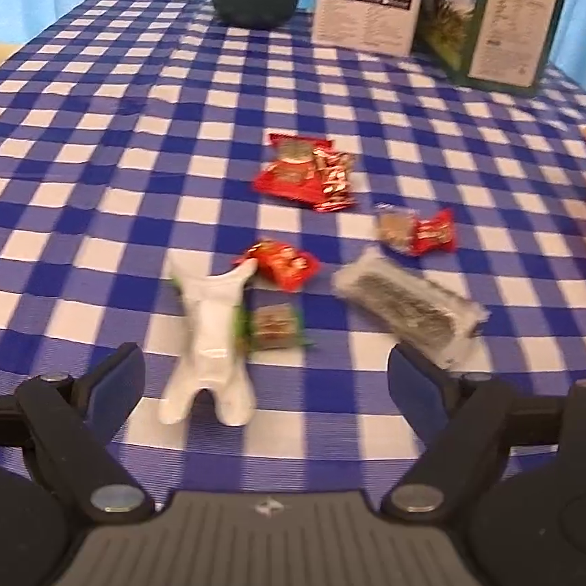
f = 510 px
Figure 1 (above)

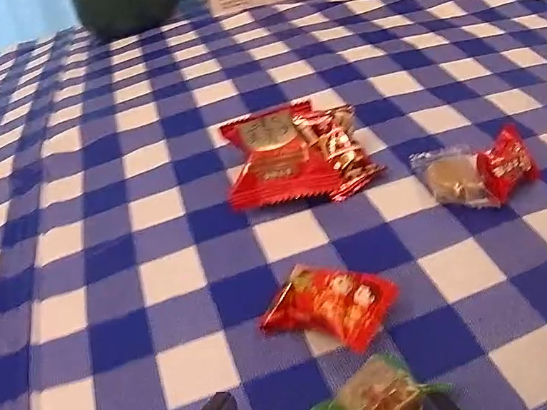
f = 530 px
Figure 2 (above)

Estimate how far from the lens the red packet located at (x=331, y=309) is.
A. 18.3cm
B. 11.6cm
A.
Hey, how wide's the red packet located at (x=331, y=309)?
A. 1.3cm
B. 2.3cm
B.
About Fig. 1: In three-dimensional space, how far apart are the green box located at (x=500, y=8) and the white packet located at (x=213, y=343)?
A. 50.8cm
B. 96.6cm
A.
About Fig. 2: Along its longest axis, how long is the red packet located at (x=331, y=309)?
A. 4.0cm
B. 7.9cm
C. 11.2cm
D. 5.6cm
A.
